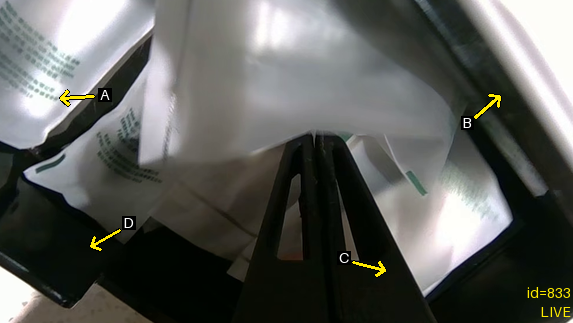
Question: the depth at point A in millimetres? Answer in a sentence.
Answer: Relative to the camera, point A sits at a depth of 114 mm.

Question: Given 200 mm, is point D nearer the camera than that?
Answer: yep

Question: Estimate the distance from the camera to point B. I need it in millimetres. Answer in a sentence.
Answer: The photo places point B at a depth of 85 mm.

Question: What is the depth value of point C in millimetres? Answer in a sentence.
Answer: Along the camera's viewing axis, point C is 80 mm out.

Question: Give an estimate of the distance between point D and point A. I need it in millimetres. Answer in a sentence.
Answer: The 3D distance between point D and point A comes to 46 mm.

